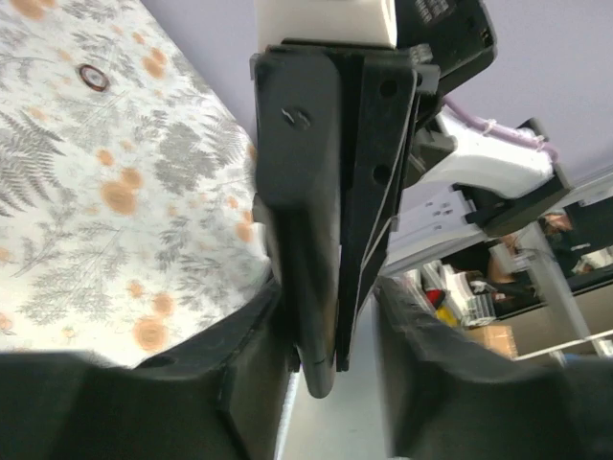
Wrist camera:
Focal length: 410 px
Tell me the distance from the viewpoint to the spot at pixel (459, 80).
25.9 centimetres
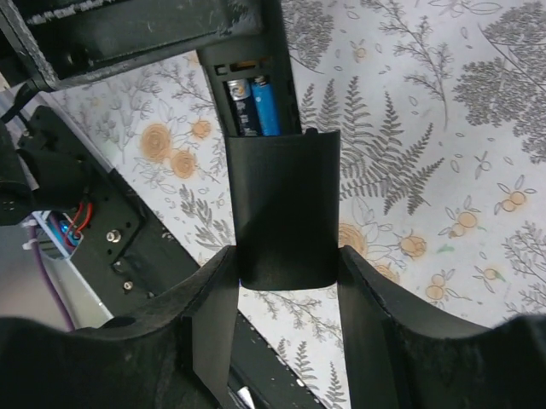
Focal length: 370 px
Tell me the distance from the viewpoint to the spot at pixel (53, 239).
44.4 centimetres
